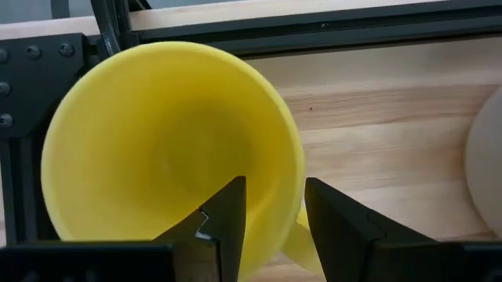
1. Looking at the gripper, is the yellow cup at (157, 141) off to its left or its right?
left
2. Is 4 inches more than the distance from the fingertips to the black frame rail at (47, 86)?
no
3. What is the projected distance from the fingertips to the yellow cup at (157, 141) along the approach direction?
around 1.5 inches
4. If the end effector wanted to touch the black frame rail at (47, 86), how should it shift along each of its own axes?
5.5 inches left, then 1.4 inches up, then 2.5 inches forward
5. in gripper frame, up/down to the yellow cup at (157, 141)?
0.3 inches up
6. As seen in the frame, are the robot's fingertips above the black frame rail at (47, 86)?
no
